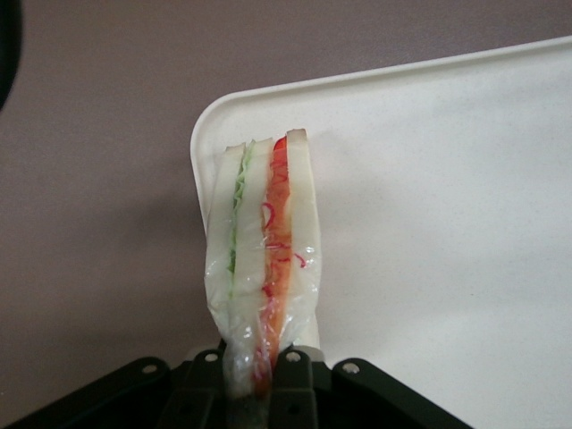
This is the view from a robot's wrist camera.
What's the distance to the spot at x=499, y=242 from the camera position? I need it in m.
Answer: approximately 0.215 m
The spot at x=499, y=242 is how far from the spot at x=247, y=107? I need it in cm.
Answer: approximately 17.7 cm
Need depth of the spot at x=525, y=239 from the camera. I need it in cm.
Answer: approximately 21.3 cm
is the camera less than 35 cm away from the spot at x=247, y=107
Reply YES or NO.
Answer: YES
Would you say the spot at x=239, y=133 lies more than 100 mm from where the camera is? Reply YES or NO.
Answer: YES
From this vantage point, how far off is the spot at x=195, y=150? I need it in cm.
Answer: approximately 21.0 cm
